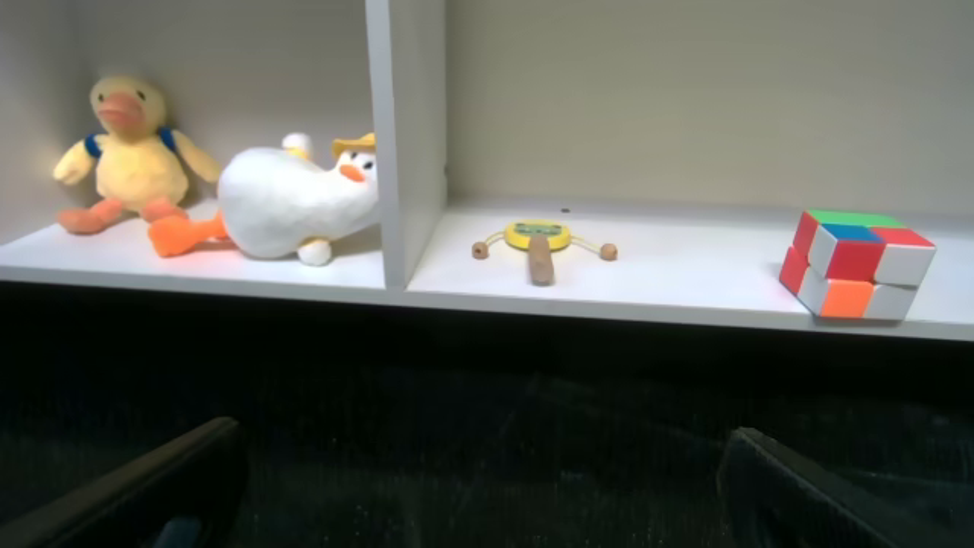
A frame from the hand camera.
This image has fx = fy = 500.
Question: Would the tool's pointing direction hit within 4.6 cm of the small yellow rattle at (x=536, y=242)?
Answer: no

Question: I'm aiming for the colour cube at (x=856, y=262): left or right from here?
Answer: Looks like right.

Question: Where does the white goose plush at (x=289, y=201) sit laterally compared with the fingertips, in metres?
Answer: My estimate is 0.131 m left.

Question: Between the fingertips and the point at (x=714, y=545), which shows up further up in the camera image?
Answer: The fingertips are further up in the camera image.

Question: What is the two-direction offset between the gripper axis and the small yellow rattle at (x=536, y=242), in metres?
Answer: It's 0.033 m right and 0.075 m down.

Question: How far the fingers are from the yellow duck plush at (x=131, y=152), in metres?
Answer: Around 0.433 m, I'd say.

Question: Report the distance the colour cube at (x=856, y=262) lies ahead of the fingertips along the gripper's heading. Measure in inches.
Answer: Approx. 6.9 in.

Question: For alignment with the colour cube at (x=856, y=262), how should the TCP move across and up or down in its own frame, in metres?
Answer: Shift 0.202 m right and 0.048 m down.

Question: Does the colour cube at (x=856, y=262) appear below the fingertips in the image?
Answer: No.

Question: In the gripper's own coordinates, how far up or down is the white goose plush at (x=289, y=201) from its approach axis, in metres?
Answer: Shift 0.035 m down.

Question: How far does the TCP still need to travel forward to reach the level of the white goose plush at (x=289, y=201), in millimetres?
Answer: Roughly 232 mm ahead of the tips.

